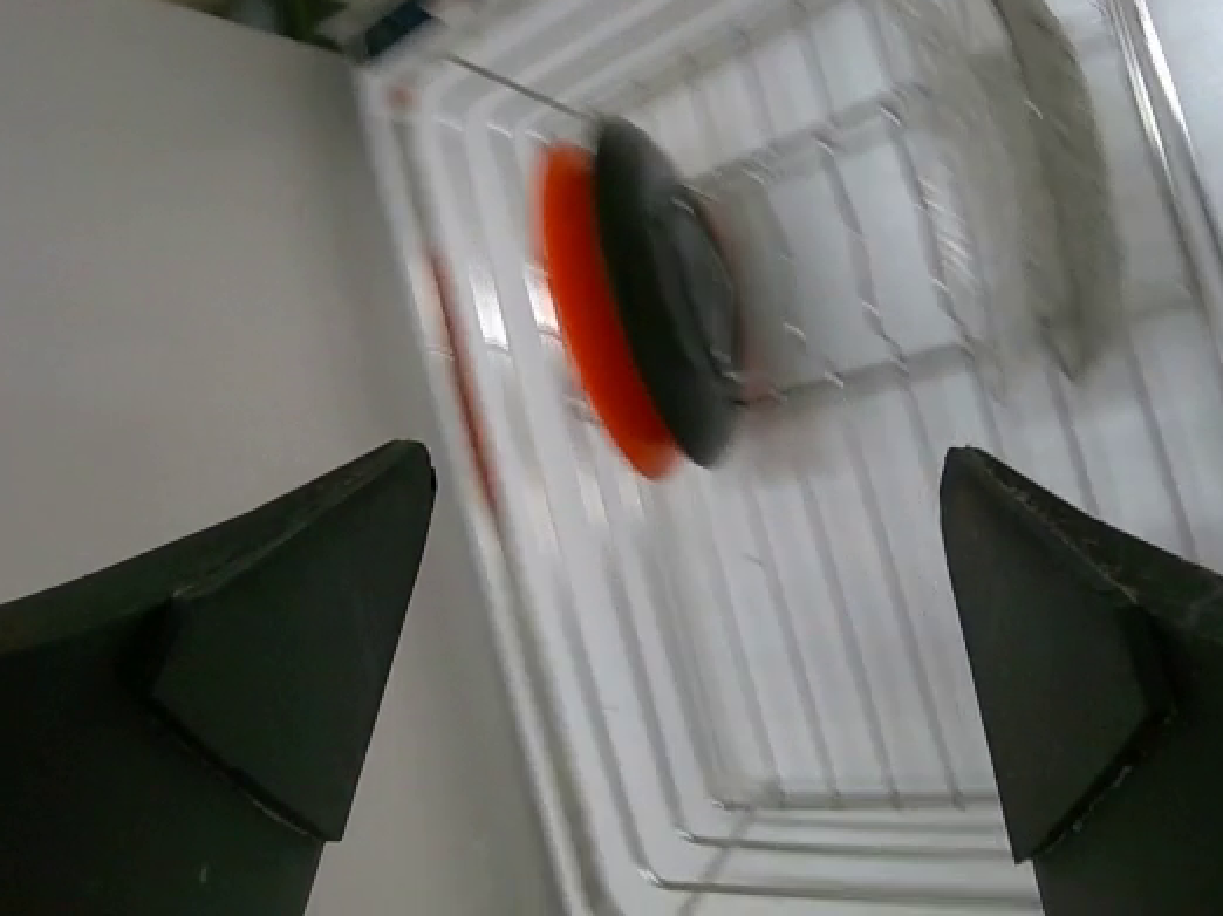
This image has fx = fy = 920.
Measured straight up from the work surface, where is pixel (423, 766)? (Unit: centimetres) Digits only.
4.0
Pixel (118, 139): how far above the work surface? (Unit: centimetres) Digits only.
13.1
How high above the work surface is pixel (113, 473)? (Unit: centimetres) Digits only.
17.2
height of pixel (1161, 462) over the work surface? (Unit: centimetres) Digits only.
0.0
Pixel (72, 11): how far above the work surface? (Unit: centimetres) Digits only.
13.9
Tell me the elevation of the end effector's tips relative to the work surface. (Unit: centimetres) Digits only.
27.1
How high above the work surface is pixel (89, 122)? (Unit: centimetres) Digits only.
14.3
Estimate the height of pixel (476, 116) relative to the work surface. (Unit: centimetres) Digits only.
0.0
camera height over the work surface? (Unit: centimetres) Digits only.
39.4
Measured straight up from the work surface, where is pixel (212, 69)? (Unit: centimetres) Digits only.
6.6
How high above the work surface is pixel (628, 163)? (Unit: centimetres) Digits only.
11.0
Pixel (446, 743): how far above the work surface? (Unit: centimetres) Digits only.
2.0
